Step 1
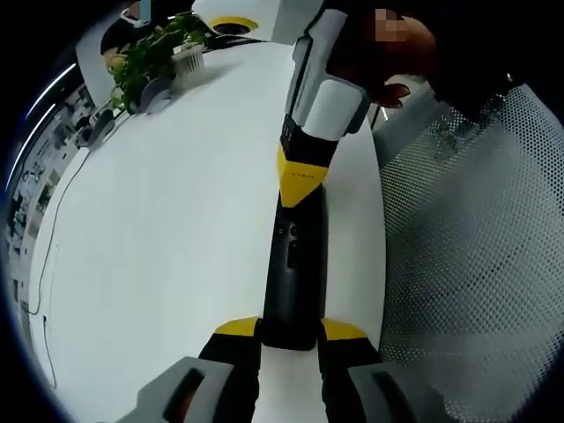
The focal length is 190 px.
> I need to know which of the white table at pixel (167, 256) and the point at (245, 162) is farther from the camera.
The more distant is the point at (245, 162).
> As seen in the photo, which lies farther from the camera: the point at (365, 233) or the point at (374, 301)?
The farther one is the point at (365, 233).
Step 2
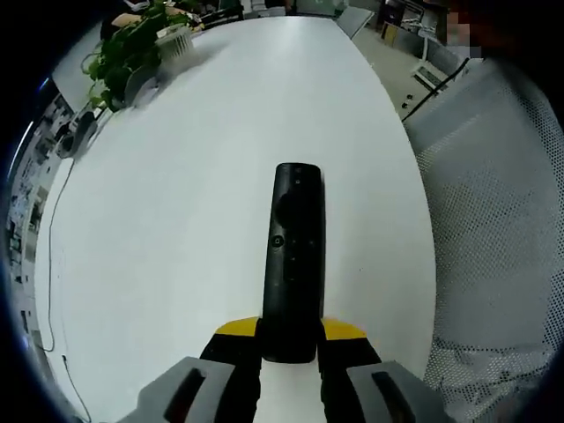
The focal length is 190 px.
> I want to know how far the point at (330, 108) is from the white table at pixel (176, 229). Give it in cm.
It's about 21.5 cm.
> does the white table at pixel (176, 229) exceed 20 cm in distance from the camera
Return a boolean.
False
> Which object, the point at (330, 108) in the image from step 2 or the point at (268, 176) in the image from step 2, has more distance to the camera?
My answer is the point at (330, 108) in the image from step 2.
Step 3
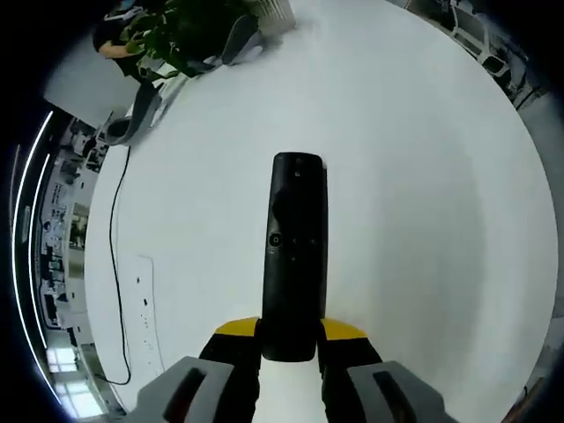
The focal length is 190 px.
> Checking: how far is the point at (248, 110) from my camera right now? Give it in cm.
18.0 cm from the camera.
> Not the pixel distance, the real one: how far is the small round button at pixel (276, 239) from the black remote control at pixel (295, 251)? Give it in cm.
That's roughly 1.4 cm.
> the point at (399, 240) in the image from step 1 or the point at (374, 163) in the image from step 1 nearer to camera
I'd say the point at (399, 240) in the image from step 1.
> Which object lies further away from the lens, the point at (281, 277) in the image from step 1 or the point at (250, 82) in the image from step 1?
The point at (250, 82) in the image from step 1.
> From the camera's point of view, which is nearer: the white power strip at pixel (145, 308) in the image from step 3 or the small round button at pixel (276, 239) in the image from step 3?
The small round button is in front.
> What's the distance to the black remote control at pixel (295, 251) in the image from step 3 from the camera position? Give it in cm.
11.6 cm from the camera.
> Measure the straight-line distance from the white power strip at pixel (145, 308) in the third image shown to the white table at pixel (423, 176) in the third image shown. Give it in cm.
approx 34.7 cm
